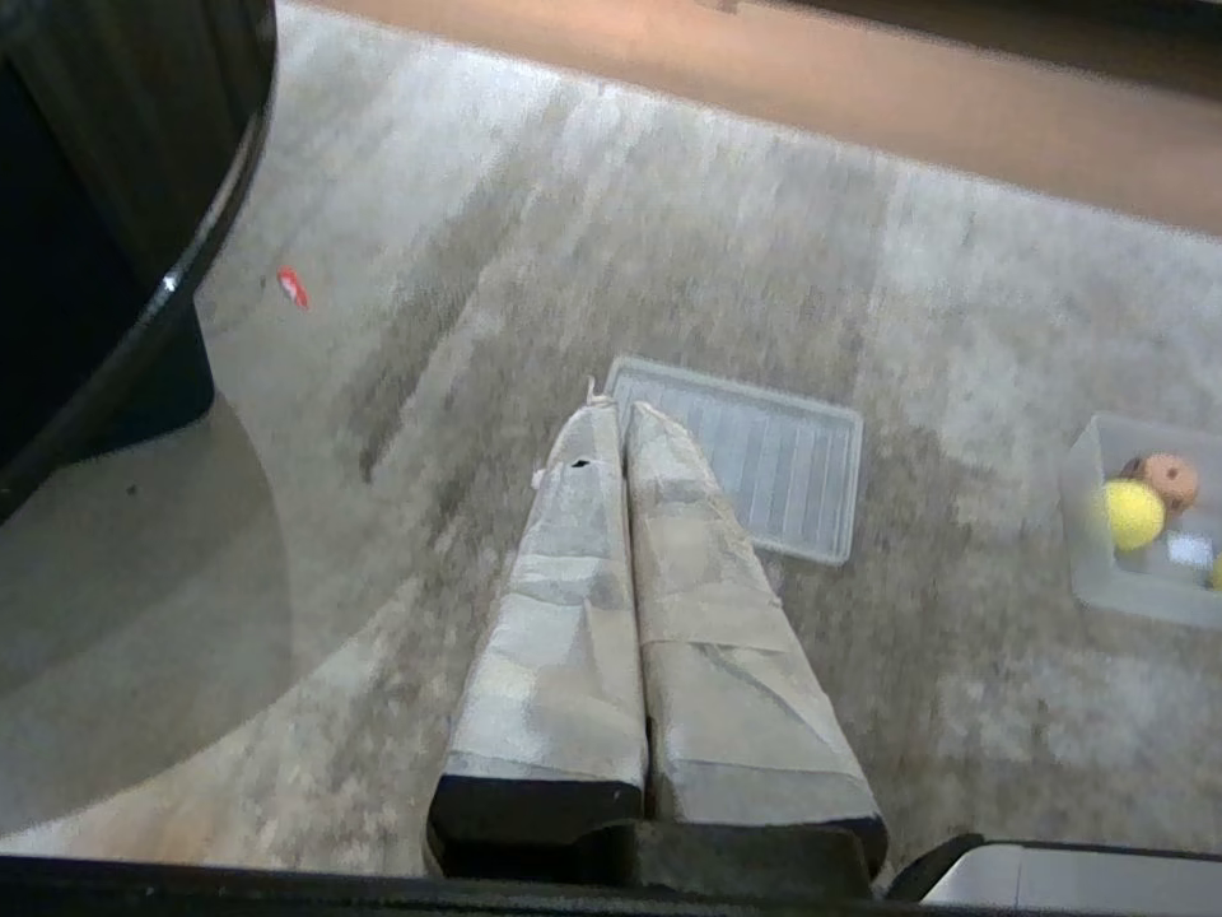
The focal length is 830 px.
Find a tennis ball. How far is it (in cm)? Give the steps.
Position in the image: (1132, 498)
Edge pixels: (1130, 481), (1143, 545)
Span in the image = √((1143 − 1130)² + (545 − 481)²) = 65 px
True span ≈ 6.1 cm
Distance from the camera = focal length × true span ÷ span in the image = 830 × 6.1 ÷ 65 = 77.9 cm
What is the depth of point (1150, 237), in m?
1.030
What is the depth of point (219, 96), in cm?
46.3
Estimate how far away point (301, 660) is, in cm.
72.9
